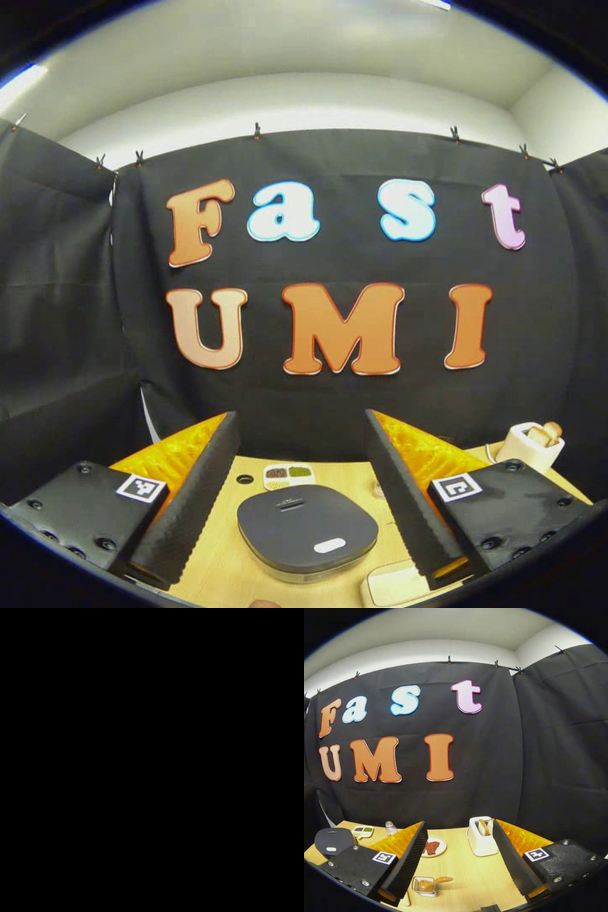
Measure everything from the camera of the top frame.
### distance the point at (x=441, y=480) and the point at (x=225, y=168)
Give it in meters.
~1.064 m.

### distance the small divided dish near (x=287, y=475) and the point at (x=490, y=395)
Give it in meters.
~0.768 m.

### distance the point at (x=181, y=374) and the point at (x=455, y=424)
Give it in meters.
~1.070 m.

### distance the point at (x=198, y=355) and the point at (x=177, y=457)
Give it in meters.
~0.885 m.

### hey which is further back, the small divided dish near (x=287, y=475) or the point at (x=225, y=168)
The point at (x=225, y=168).

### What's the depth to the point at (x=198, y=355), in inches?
~35.5 in.

